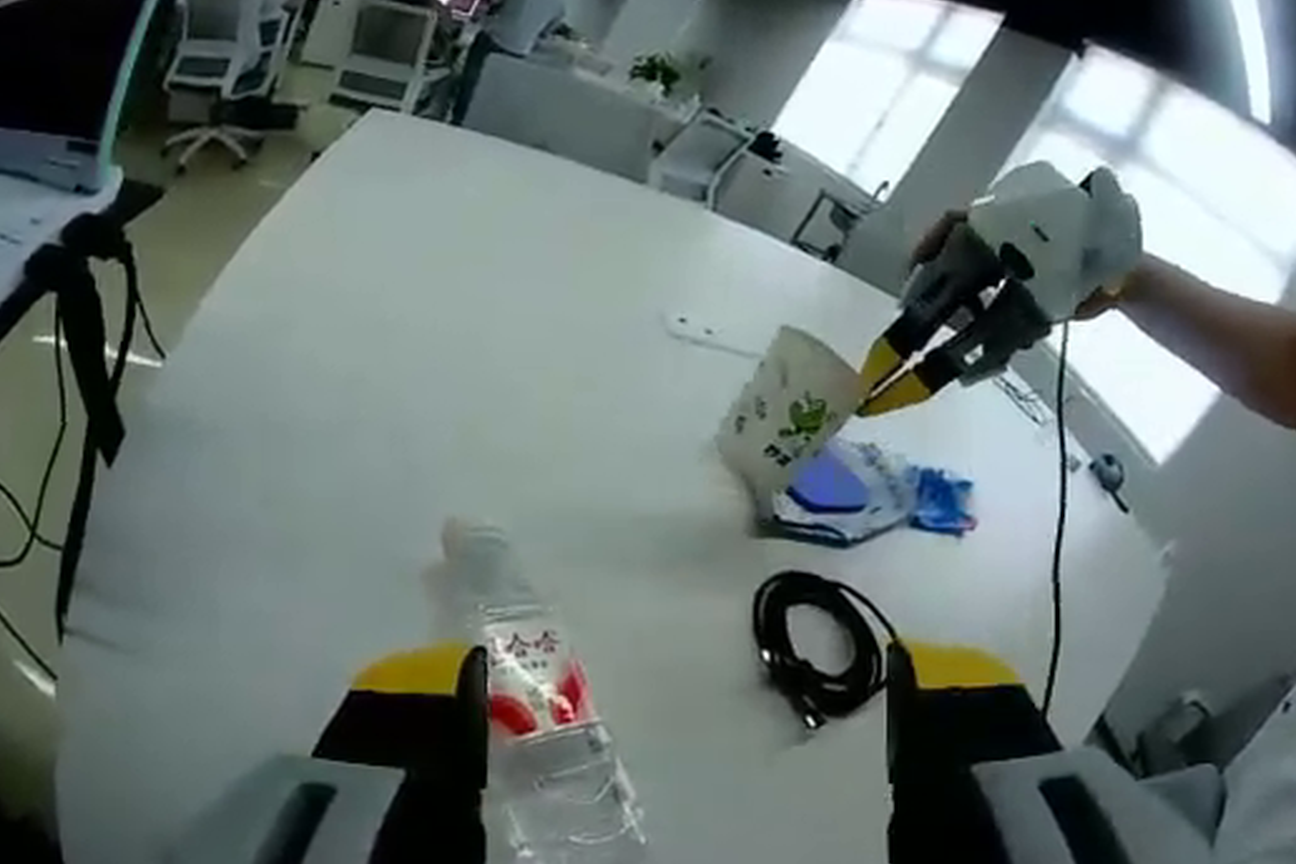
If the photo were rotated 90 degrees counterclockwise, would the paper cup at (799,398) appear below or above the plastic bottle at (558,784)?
above
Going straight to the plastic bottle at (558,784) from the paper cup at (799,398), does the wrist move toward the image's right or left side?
left
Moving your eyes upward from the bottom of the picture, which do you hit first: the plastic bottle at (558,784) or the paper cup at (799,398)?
the plastic bottle
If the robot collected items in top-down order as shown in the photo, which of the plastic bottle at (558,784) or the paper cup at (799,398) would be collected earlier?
the paper cup
